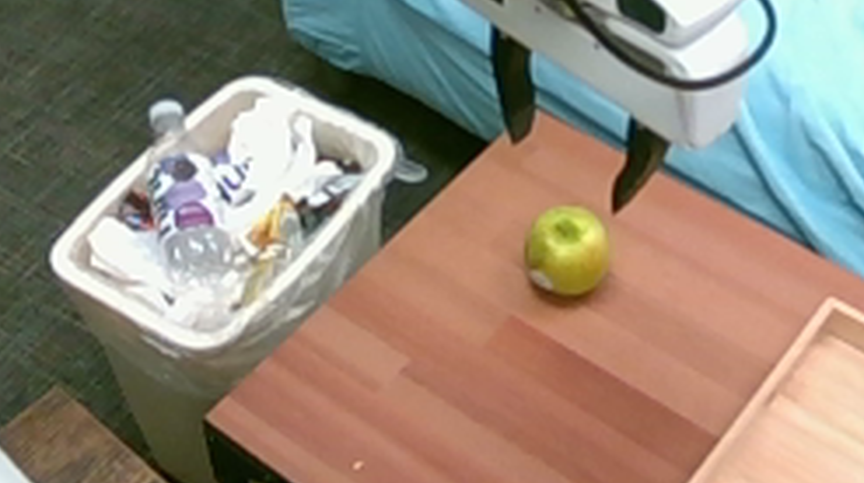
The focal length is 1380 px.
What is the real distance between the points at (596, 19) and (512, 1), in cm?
6.6
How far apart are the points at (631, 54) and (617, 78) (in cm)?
2.4
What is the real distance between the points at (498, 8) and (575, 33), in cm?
6.4
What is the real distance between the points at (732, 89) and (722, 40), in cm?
3.4
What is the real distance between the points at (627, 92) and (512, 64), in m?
0.107
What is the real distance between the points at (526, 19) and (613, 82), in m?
0.069
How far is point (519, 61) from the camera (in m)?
0.845
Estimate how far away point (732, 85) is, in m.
0.732
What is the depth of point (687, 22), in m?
0.687
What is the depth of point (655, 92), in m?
0.748
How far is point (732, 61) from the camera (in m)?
0.722
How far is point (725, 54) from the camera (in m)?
0.716
